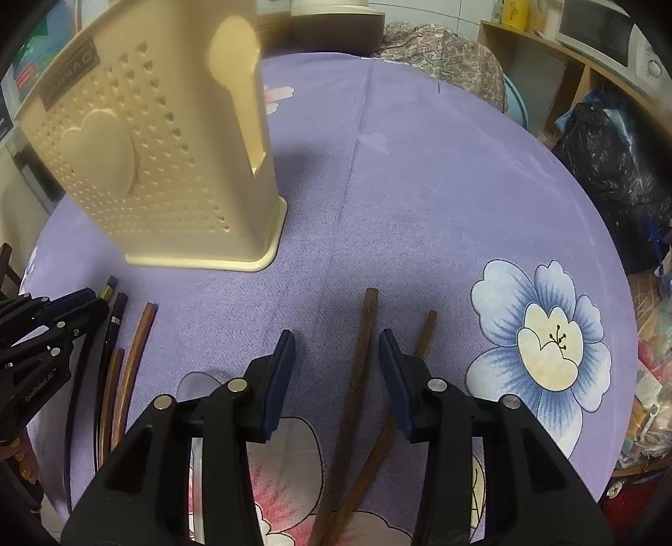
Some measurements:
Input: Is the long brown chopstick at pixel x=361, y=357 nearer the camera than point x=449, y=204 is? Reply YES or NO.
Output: YES
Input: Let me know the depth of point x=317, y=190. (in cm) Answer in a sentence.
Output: The z-distance from the camera to point x=317, y=190 is 18.3 centimeters.
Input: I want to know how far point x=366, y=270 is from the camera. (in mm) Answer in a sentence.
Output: The estimated depth of point x=366, y=270 from the camera is 149 millimeters.
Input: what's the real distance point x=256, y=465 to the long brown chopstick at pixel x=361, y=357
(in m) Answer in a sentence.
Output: The Euclidean distance from point x=256, y=465 to the long brown chopstick at pixel x=361, y=357 measures 0.077 meters.
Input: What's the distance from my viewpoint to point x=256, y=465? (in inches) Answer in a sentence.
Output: The camera sees point x=256, y=465 at a depth of 3.7 inches.
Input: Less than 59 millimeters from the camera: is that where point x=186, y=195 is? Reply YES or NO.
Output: NO
